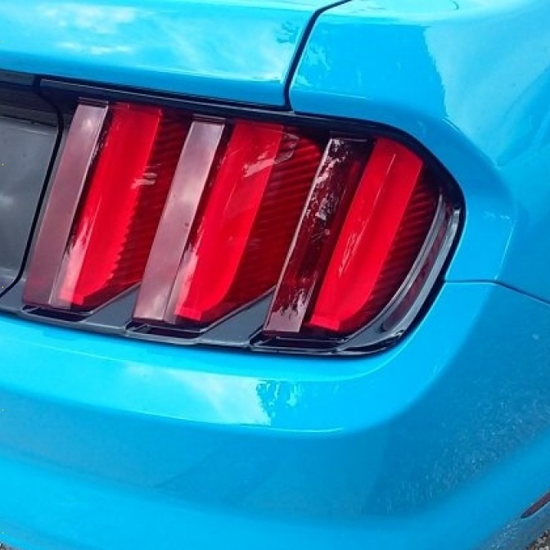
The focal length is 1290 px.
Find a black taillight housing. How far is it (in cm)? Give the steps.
Pixel: (237, 230)
Edge pixels: (39, 223), (452, 236)
Apparent size = sqrt((452 - 39)^2 + (236 - 223)^2) = 413 px
Real size ≈ 36.0 cm
Distance from the camera = focal length * real size / apparent size = 1290 * 36.0 / 413 = 112.4 cm
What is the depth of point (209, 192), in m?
1.117
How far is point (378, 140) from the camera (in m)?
1.083
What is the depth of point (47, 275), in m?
1.183
